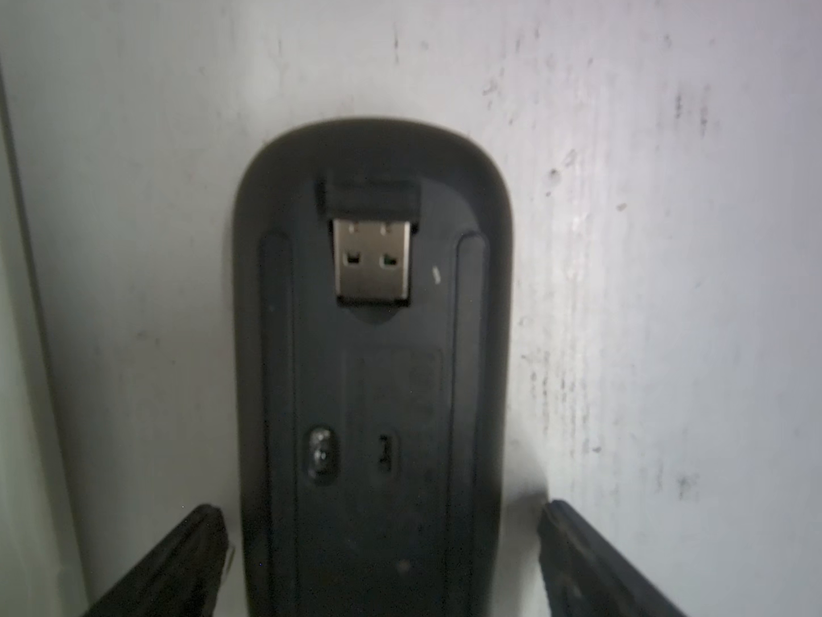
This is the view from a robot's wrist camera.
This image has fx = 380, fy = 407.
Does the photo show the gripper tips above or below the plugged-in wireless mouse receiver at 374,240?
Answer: Below
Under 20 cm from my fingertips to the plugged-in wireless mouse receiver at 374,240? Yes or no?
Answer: Yes
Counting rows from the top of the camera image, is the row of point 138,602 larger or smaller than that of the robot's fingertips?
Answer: Larger
